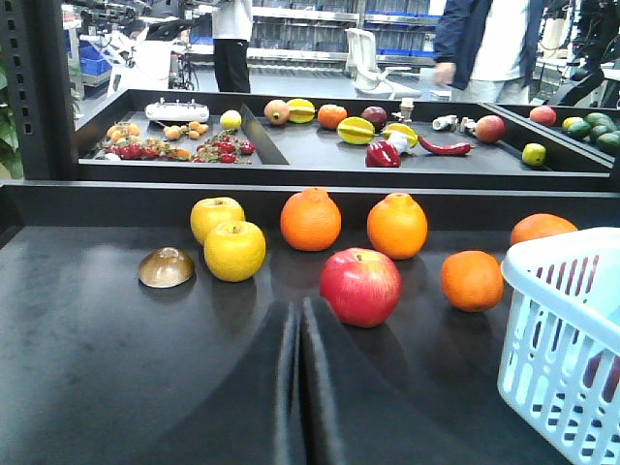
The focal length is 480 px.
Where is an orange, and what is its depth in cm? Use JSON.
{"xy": [397, 225], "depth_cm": 71.4}
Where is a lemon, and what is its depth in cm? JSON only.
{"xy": [235, 246], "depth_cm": 62.8}
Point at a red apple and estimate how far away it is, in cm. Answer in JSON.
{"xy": [360, 278], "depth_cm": 54.5}
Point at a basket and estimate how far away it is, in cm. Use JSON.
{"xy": [560, 360], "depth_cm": 39.9}
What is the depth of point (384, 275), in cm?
55.2
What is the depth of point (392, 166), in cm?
108.7
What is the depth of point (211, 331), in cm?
55.4
